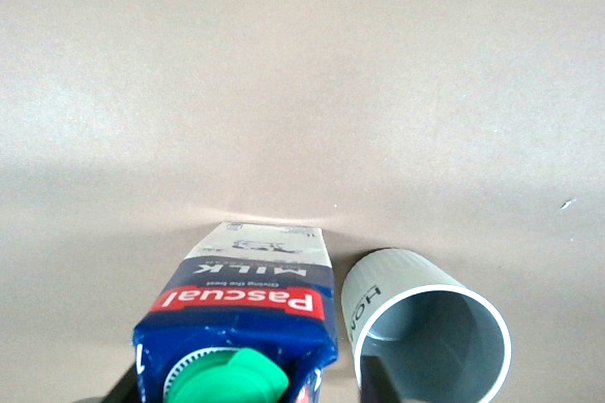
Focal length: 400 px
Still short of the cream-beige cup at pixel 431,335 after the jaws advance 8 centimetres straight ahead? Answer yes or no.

yes

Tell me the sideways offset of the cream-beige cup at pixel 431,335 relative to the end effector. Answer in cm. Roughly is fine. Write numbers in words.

right eleven centimetres

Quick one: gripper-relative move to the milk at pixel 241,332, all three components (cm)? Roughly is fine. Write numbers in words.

left zero centimetres, up four centimetres, back five centimetres

